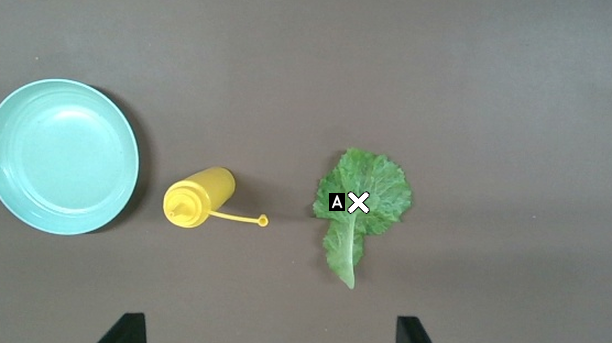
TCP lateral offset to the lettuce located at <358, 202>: 83 mm to the right
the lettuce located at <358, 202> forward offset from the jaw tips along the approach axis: 372 mm
